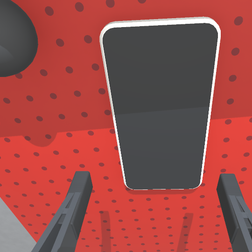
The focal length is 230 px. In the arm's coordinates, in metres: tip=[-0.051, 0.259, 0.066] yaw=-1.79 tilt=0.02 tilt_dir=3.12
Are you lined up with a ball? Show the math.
Ball: pixel (5, 38)
Going straight down, the gripper lands at: (154, 135)
Error right in the picture ≈ -0.072 m
Error up in the picture ≈ 0.081 m
Picture right, in the arm's axes = (cos(yaw), sin(yaw)) = (cos(-1.79), sin(-1.79)) = (-0.217, -0.976)
Picture up, in the arm's axes = (-sin(yaw), cos(yaw)) = (0.976, -0.217)
Move = error right * picture right + error up * picture up = -0.072 * (-0.217, -0.976) + 0.081 * (0.976, -0.217) = (0.095, 0.053) m
Goal = tip + move = (-0.051, 0.259) + (0.095, 0.053) = (0.044, 0.312) m
Length of the move = sqrt(0.095^2 + 0.053^2) = 0.109 m
Lined up (within 0.02 m)? 0.109 >= 0.02, so no
